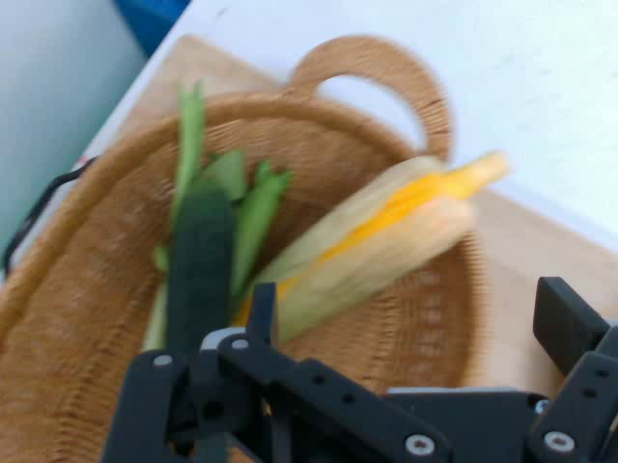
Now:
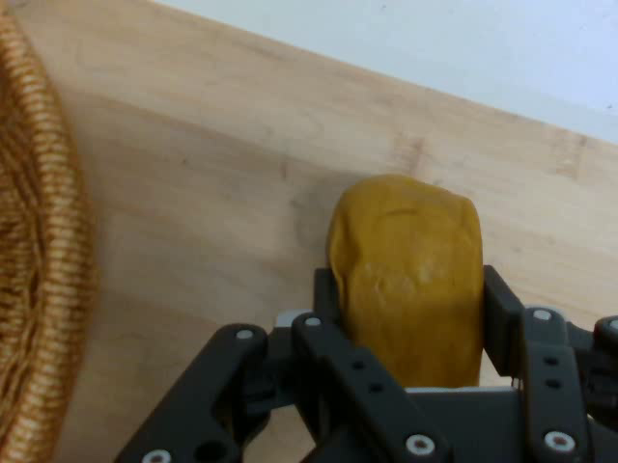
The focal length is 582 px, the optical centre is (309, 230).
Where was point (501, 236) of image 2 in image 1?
out of view
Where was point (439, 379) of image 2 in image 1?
out of view
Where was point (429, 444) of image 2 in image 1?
on the gripper
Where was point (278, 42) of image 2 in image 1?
[550, 220]
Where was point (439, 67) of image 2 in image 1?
out of view
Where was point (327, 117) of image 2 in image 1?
[576, 270]
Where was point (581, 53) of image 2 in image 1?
out of view
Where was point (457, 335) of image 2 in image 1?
out of view
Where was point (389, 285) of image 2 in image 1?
out of view
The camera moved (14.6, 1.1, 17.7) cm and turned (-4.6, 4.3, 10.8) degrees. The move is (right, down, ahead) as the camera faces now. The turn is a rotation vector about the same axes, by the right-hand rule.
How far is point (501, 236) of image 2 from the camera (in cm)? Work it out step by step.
In image 1: out of view, so can't triangulate
Depth by eye ≈ 24.2 cm
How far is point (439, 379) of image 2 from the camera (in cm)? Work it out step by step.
In image 1: out of view, so can't triangulate
Depth by eye ≈ 16.5 cm
